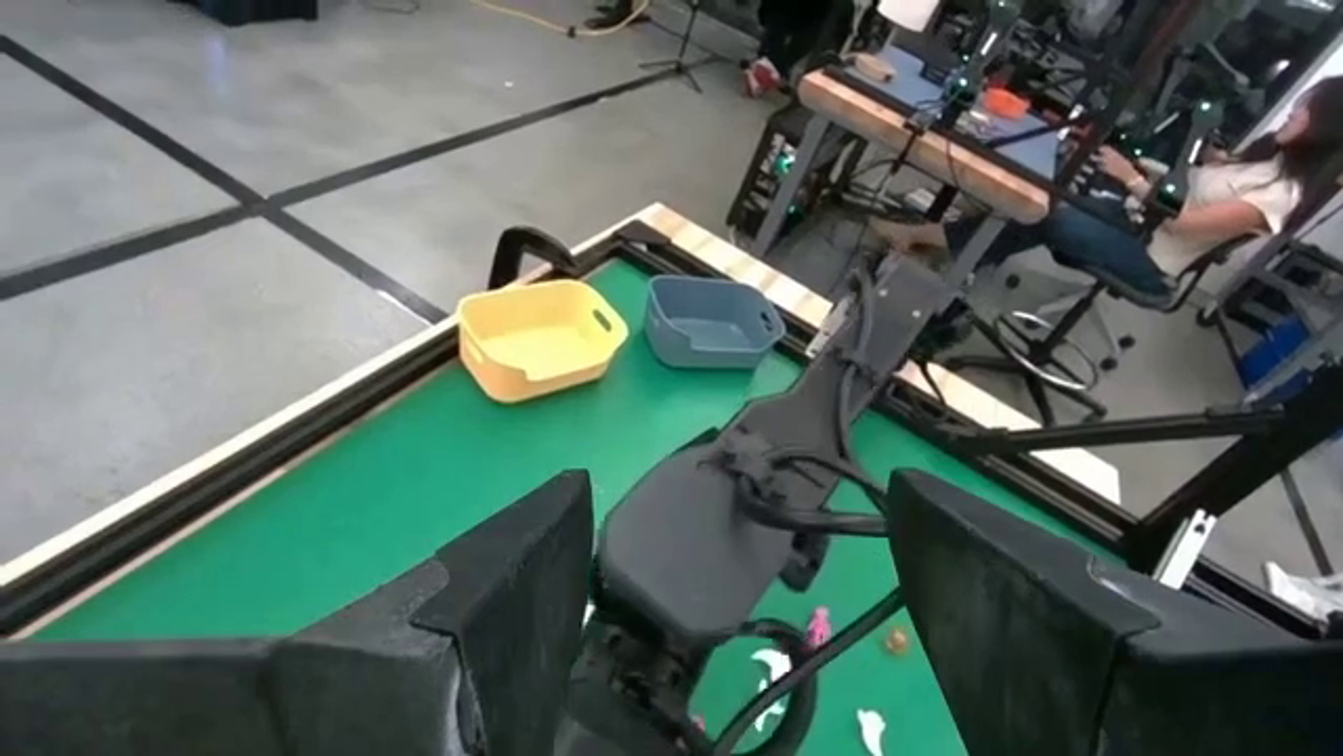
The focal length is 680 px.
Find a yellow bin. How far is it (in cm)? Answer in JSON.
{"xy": [542, 332], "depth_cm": 73.0}
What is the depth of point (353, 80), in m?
3.061
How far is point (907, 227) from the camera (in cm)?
331.0
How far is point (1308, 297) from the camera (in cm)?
361.8
